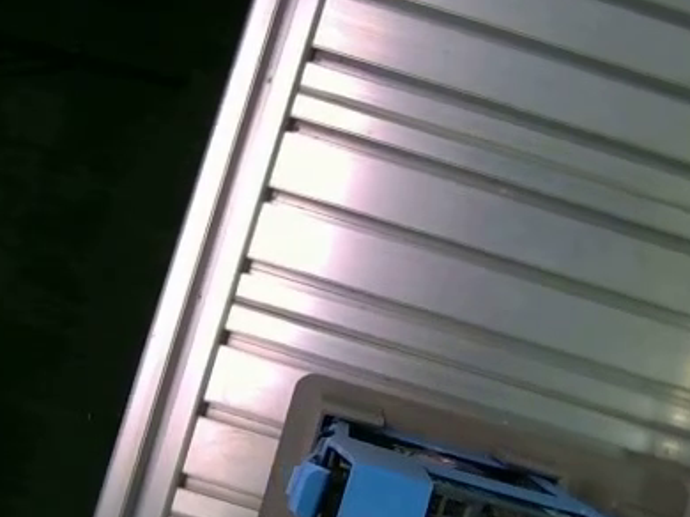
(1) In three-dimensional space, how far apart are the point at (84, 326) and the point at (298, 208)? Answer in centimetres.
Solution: The straight-line distance between the point at (84, 326) and the point at (298, 208) is 91.4 cm.
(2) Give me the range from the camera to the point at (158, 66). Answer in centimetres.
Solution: The z-distance from the camera to the point at (158, 66) is 123.0 cm.
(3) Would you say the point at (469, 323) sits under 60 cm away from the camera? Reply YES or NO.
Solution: YES
